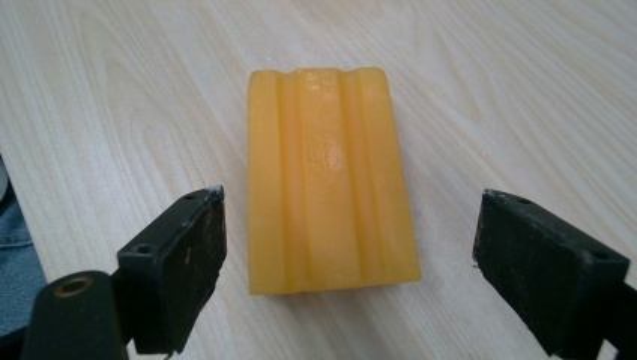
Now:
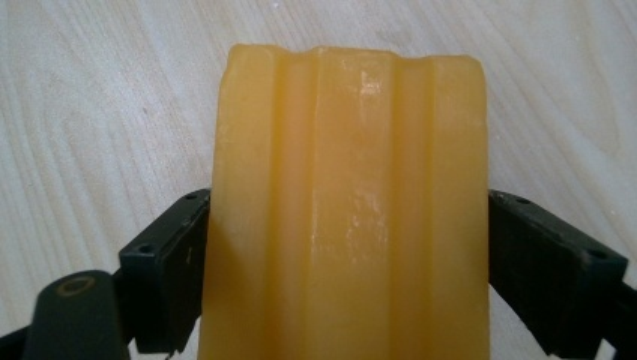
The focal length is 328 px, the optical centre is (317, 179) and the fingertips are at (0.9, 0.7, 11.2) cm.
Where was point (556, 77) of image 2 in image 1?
[437, 83]
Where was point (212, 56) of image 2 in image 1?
[233, 87]
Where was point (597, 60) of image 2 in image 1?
[458, 73]
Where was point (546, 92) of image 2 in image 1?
[433, 91]
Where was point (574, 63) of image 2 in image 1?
[446, 75]
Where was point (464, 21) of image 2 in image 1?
[380, 59]
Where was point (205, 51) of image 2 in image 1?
[228, 85]
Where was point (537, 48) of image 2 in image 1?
[423, 69]
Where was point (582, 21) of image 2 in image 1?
[446, 54]
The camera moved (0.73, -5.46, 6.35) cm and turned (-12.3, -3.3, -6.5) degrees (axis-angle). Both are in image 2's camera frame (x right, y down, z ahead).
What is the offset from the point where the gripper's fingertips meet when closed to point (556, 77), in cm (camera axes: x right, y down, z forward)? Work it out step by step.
Same point in image 1: (437, 83)
Lens distortion: small
Without the rotation = (437, 83) rotated by (12.3, 3.3, 6.5) degrees = (487, 14)
Parallax in x = 487 - 556 = -69 px
Pixels from centre = 487 - 317 = 170 px
Depth = (focal length * move right - pixels from centre * move ahead) / parallax = (328 * 0.73 - 170 * 6.35) / (-69) = (239.44 - 1079.5) / (-69) = -840.06 / (-69) = 12.2 cm
Right of the camera ~ 9.0 cm
Down from the camera ~ -3.9 cm
From the fingertips = (right, down, depth) - fingertips = (9.0, -3.9, 12.2) - (0.9, 0.7, 11.2) = (8.1, -4.6, 1.0) cm
Is that point where the fingertips would close? no
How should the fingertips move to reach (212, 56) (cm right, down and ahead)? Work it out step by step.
Same point in image 1: (233, 87)
Lens distortion: small
Without the rotation = (233, 87) rotated by (12.3, 3.3, 6.5) degrees = (262, -2)
Parallax in y = -2 - 56 = -58 px
Pixels from centre = -2 - 179 = -181 px
Depth = (focal length * move down - pixels from centre * move ahead) / parallax = (328 * (-5.46) - (-181) * 6.35) / (-58) = (-1790.88 - (-1149.35)) / (-58) = -641.53 / (-58) = 11.1 cm
Right of the camera = (x - centre x) * depth / focal length = (212 - 317) * 11.1 / 328 = -3.6 cm
Down from the camera = (y - centre y) * depth / focal length = (56 - 179) * 11.1 / 328 = -4.2 cm
From the fingertips = (right, down, depth) - fingertips = (-3.6, -4.2, 11.1) - (0.9, 0.7, 11.2) = (-4.5, -4.9, -0.1) cm
Is that point where the fingertips would close? no
